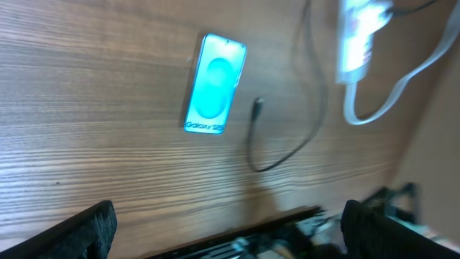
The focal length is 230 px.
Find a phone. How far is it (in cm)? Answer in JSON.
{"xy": [223, 52], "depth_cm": 35.1}
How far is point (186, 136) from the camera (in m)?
0.375
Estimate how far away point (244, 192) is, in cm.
49.2
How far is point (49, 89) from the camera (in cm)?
26.6
